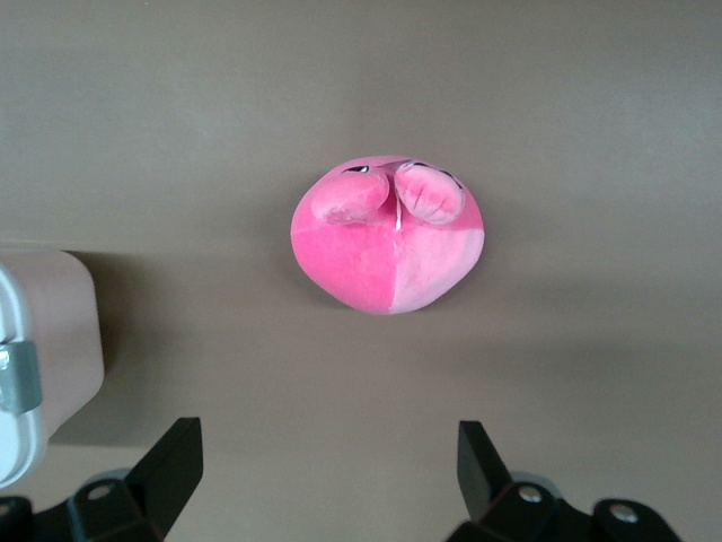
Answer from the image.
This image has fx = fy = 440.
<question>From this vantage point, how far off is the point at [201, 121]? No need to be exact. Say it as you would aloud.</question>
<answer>four hundred eighty-eight millimetres</answer>
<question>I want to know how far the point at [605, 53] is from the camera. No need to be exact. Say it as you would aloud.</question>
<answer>four hundred fifty-one millimetres</answer>
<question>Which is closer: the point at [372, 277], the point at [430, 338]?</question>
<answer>the point at [372, 277]</answer>
